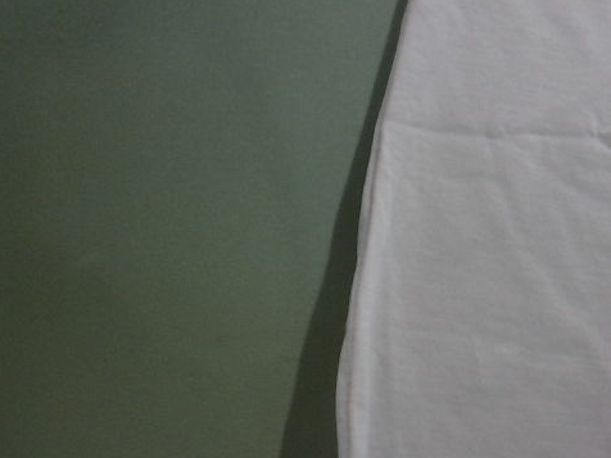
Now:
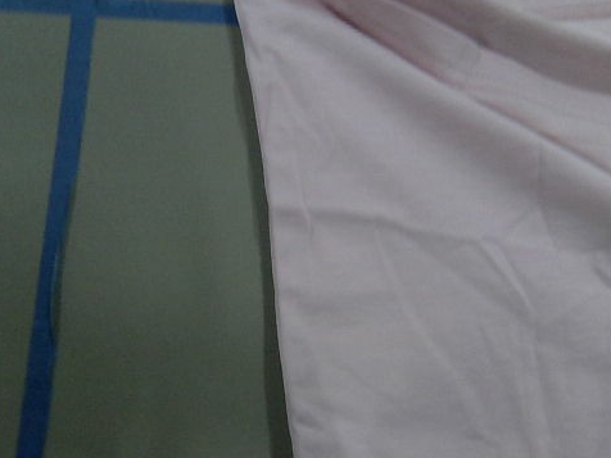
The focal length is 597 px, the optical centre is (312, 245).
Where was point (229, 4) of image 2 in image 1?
out of view
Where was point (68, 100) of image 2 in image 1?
out of view
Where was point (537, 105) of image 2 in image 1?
out of view
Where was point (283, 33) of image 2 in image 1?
out of view
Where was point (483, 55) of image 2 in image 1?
out of view
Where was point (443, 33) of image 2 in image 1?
out of view
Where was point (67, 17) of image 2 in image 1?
out of view
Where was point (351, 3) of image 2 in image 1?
out of view
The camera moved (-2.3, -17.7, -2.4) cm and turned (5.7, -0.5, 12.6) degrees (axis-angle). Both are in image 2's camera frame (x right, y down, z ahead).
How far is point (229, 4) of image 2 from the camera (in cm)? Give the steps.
In image 1: out of view, so can't triangulate
Depth ≈ 25.9 cm
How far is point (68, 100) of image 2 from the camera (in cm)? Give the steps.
In image 1: out of view, so can't triangulate
Depth ≈ 24.4 cm
